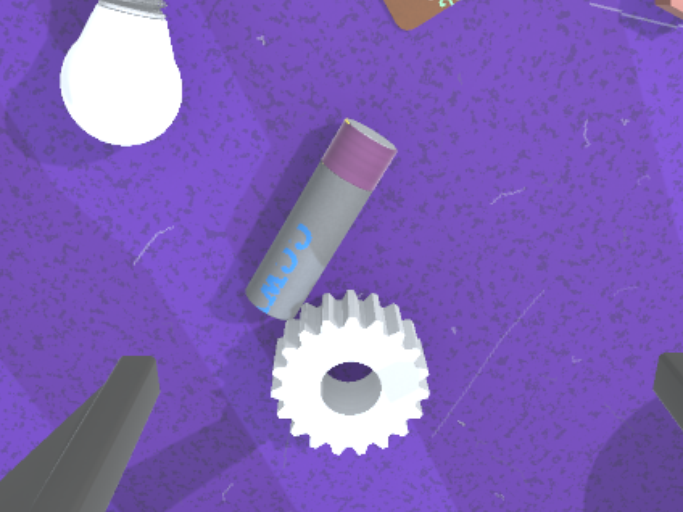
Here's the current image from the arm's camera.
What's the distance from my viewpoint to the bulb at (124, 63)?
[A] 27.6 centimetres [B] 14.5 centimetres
B
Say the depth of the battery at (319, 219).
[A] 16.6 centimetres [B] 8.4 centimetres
A
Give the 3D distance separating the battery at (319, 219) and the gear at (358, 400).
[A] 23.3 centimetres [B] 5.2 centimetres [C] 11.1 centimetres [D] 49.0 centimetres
B
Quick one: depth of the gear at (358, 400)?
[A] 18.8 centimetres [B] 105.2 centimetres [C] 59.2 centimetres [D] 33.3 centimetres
A
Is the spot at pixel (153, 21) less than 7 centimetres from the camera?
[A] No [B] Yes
A
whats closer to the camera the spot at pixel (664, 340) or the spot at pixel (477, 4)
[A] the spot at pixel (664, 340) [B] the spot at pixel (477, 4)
B
